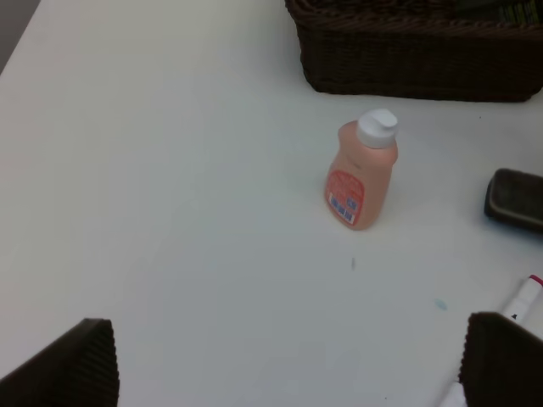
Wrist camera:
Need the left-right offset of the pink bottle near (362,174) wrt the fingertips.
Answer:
6.1 cm right.
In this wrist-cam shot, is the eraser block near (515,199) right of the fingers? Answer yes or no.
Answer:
Yes.
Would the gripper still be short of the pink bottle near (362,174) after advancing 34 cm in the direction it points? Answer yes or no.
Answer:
No.
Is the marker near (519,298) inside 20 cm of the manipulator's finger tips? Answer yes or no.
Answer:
No.
